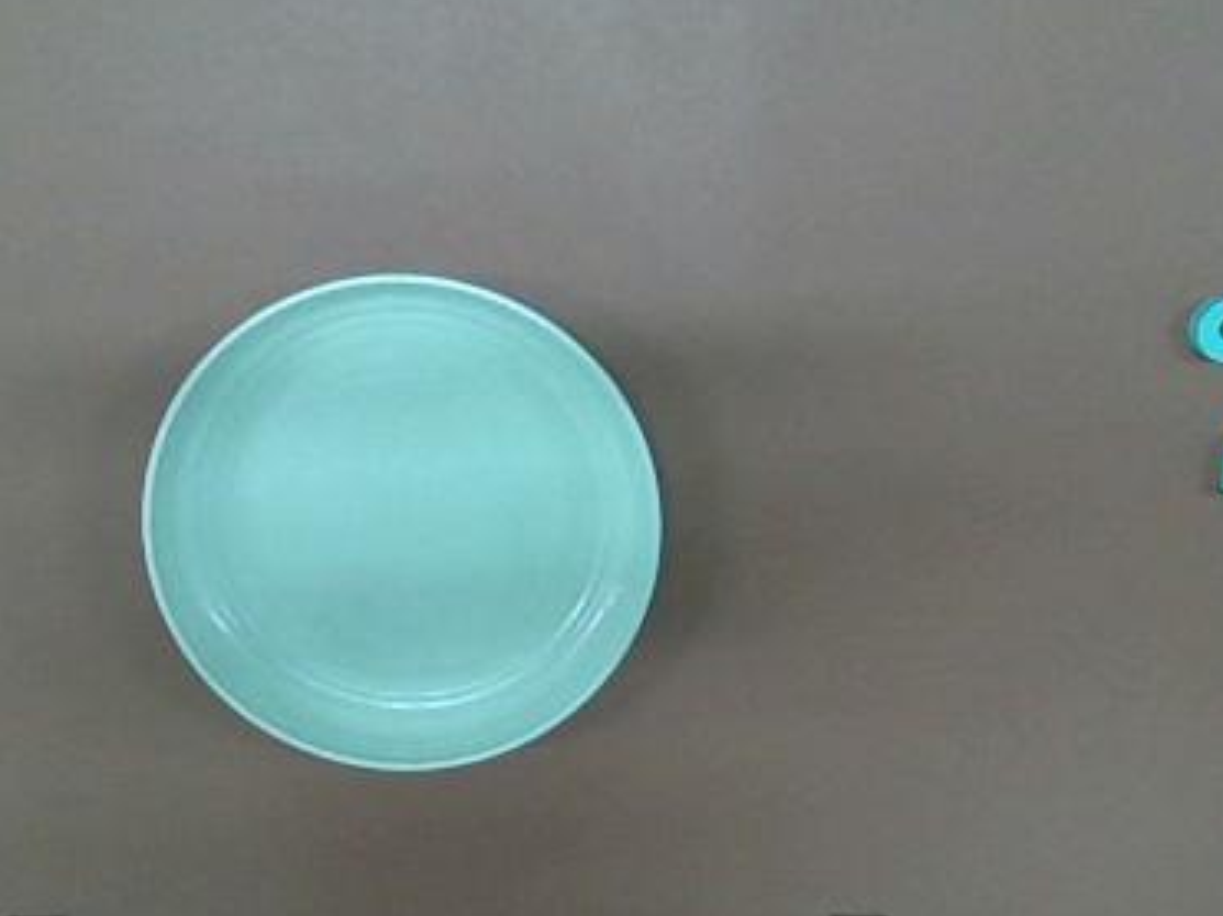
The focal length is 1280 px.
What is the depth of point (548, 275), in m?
0.492
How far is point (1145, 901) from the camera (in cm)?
56.3
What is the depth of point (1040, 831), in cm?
55.3
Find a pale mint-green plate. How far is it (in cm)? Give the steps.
Location: (403, 512)
Edges: (171, 406), (634, 638)
Size in pixels = sqrt((634 - 171)^2 + (638 - 406)^2) = 518 px
True size: about 19.8 cm
Depth = focal length * true size / size in pixels = 1280 * 19.8 / 518 = 48.9 cm
